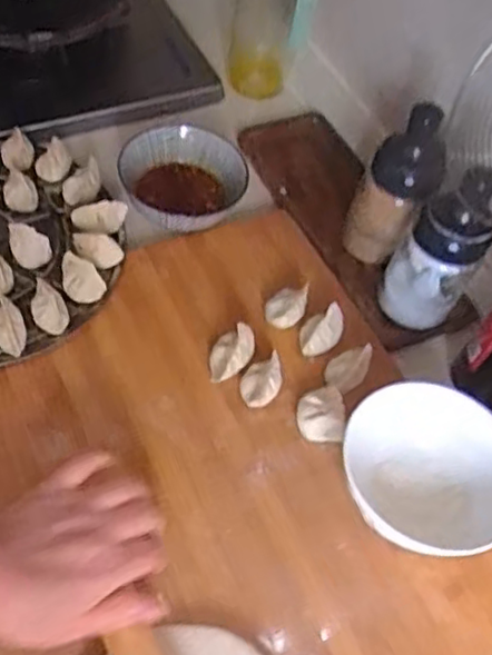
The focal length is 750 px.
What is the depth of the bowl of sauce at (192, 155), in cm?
69.4
